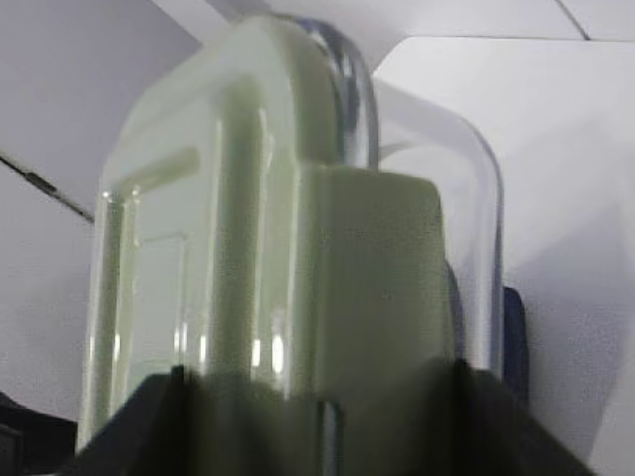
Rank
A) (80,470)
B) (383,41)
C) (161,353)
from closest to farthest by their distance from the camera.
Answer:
(80,470)
(161,353)
(383,41)

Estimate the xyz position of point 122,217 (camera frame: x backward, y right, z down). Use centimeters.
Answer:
(-17.4, -4.4, -0.5)

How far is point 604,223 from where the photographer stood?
1.605 ft

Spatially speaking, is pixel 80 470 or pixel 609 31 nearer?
pixel 80 470

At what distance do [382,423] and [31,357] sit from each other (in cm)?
112.9

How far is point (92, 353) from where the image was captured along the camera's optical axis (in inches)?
6.83

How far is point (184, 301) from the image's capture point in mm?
131

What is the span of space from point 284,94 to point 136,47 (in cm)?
119.7

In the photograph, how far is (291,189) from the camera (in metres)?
0.108

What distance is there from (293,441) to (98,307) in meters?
0.088

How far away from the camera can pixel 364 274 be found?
0.350ft

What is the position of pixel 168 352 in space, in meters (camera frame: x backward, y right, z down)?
(-0.137, -0.027, 0.021)

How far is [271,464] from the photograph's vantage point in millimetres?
102

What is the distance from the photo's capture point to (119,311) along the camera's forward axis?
168mm

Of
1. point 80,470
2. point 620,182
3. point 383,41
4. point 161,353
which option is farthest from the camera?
point 383,41

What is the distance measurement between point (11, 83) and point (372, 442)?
114.6 centimetres

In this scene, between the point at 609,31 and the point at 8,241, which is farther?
the point at 8,241

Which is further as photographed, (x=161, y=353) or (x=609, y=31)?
(x=609, y=31)

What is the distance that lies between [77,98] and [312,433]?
3.829 ft

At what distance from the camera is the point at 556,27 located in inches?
25.27

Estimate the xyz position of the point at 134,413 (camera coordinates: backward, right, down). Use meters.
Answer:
(-0.098, -0.023, 0.022)

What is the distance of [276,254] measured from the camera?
4.27 inches

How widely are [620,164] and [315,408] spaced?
464mm
